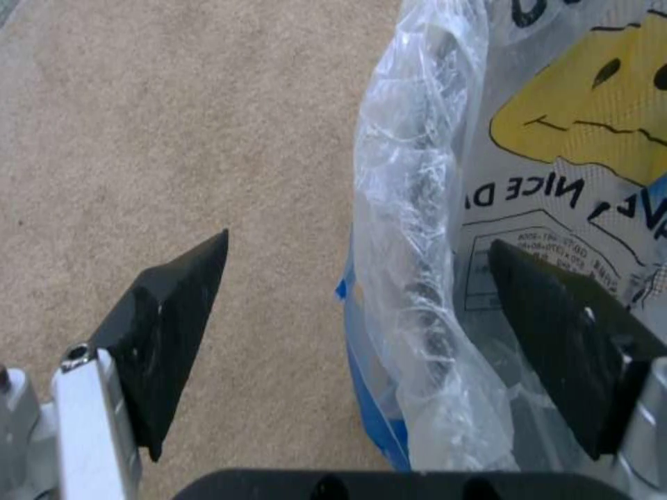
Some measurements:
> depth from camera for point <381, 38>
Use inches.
Estimated at 18.1 inches.
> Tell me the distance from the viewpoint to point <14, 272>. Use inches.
15.2 inches, roughly.
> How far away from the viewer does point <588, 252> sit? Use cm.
Depth: 27.4 centimetres.
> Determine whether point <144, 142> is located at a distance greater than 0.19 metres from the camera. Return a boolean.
True
